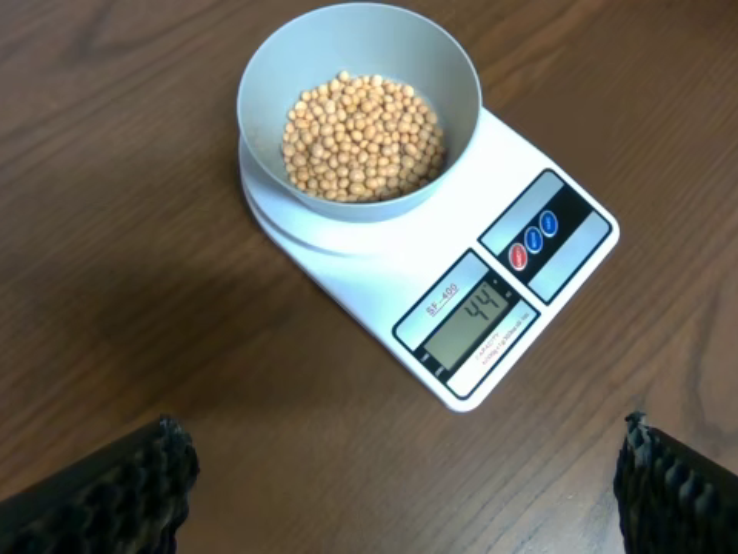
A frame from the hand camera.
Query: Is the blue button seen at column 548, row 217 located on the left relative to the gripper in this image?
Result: No.
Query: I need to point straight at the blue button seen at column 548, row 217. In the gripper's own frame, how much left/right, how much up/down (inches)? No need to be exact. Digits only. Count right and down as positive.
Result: (3, 1)
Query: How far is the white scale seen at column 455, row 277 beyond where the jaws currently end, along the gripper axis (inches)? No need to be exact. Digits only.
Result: 7
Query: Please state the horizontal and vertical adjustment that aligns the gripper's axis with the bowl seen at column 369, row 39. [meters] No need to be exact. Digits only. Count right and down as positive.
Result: (-0.02, -0.07)
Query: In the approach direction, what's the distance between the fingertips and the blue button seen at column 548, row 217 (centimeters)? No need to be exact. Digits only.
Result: 21
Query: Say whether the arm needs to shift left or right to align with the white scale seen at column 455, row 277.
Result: right
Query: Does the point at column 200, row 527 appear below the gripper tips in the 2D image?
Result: Yes.
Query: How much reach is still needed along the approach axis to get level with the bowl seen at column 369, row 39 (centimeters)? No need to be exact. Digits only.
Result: 24
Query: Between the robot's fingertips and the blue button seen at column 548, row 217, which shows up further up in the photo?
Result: The blue button seen at column 548, row 217.
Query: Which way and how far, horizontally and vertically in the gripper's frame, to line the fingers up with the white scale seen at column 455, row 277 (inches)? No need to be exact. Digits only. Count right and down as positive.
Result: (1, 2)
